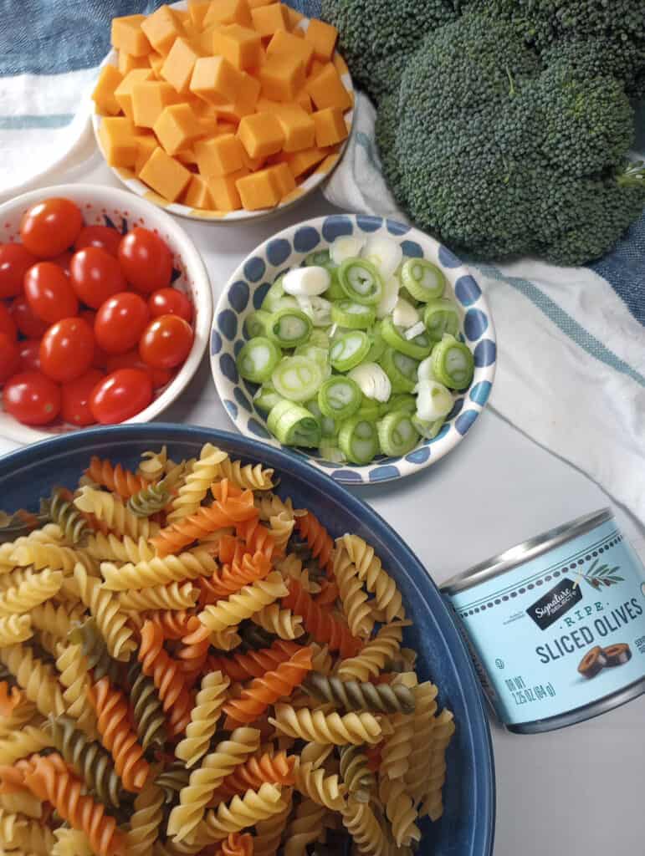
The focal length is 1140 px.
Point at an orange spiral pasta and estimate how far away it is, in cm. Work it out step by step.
Position in the image: (166, 678)
Endpoints: (145, 622), (185, 729)
Apparent span = √((185 - 145)² + (729 - 622)²) = 114 px
True span ≈ 3.7 cm
Distance from the camera = focal length · true span / apparent span = 1140 · 3.7 / 114 = 37.0 cm
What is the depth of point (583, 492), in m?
0.472
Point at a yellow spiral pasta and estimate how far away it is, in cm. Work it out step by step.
Position in the image: (327, 726)
Endpoints: (269, 719), (382, 732)
Apparent span = √((382 - 269)² + (732 - 719)²) = 114 px
True span ≈ 3.7 cm
Distance from the camera = focal length · true span / apparent span = 1140 · 3.7 / 114 = 37.0 cm
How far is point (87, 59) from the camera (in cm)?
52.3
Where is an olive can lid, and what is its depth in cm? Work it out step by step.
Position in the image: (525, 551)
Endpoints: (442, 591), (611, 510)
Apparent span = √((611 - 442)² + (591 - 510)²) = 187 px
True span ≈ 6.4 cm
Distance from the camera = focal length · true span / apparent span = 1140 · 6.4 / 187 = 39.0 cm
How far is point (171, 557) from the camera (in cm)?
38.3
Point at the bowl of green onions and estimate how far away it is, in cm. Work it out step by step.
Position in the image: (355, 348)
Endpoints: (216, 312), (491, 381)
Apparent span = √((491 - 216)² + (381 - 312)²) = 284 px
True span ≈ 11.5 cm
Distance from the camera = focal length · true span / apparent span = 1140 · 11.5 / 284 = 46.2 cm
